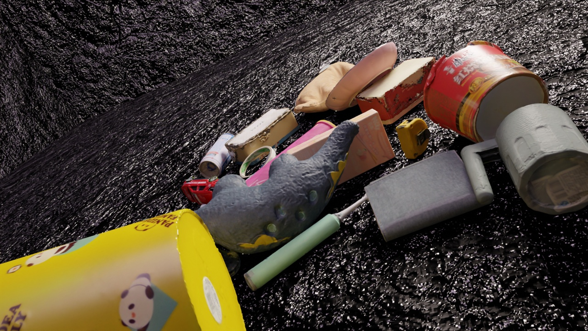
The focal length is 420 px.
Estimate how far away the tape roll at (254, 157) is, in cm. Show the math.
Opposite edges: (239, 175), (274, 148)
Real span ~ 9.0 cm
Span in pixels = sqrt((274 - 239)**2 + (175 - 148)**2) = 44 px
Depth = focal length * real span / span in pixels = 420 * 9.0 / 44 = 85.9 cm
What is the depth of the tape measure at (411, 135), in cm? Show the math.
Opposite edges: (404, 119), (421, 154)
Real span ~ 6.0 cm
Span in pixels = sqrt((421 - 404)**2 + (154 - 119)**2) = 39 px
Depth = focal length * real span / span in pixels = 420 * 6.0 / 39 = 64.6 cm
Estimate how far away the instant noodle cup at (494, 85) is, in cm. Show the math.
Opposite edges: (432, 121), (520, 64)
Real span ~ 14.6 cm
Span in pixels = sqrt((520 - 432)**2 + (121 - 64)**2) = 105 px
Depth = focal length * real span / span in pixels = 420 * 14.6 / 105 = 58.4 cm
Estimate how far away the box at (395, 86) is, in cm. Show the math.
Opposite edges: (361, 111), (434, 57)
Real span ~ 18.0 cm
Span in pixels = sqrt((434 - 361)**2 + (111 - 57)**2) = 91 px
Depth = focal length * real span / span in pixels = 420 * 18.0 / 91 = 83.1 cm
